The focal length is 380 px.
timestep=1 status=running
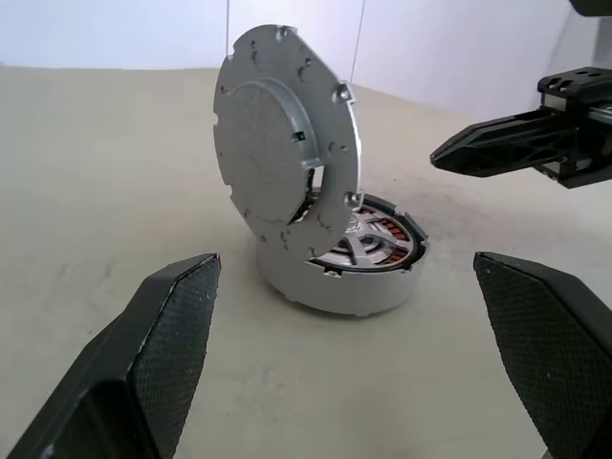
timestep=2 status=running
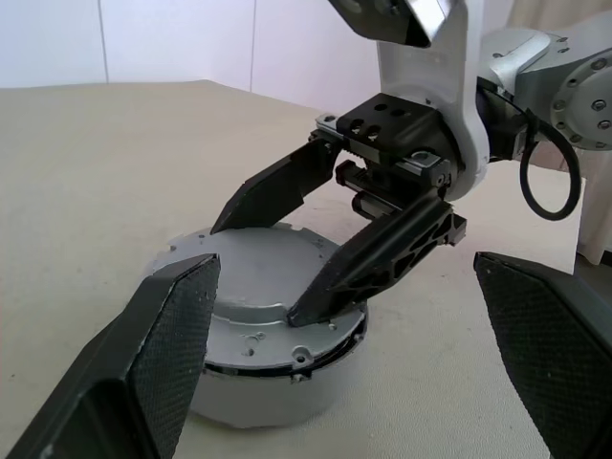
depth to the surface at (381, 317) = 9 inches.
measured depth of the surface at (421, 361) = 7 inches.
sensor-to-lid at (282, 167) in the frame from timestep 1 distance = 6 inches.
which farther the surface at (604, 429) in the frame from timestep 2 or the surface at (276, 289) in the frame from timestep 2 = The surface at (276, 289) in the frame from timestep 2.
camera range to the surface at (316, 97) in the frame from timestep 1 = 5 inches.
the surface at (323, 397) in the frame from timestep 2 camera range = 6 inches.
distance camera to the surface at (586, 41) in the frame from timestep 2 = 7 inches.
